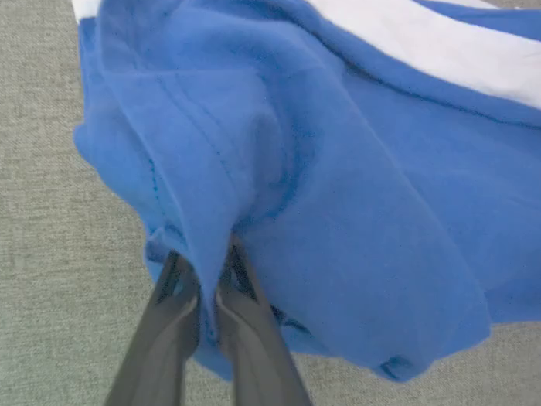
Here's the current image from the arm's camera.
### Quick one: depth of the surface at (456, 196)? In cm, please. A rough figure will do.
14

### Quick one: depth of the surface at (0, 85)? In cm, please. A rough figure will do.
13

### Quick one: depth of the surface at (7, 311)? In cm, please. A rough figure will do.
12

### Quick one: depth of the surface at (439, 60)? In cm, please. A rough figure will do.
16

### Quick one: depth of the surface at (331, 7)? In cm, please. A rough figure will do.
15

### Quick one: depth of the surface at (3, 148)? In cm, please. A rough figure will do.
12

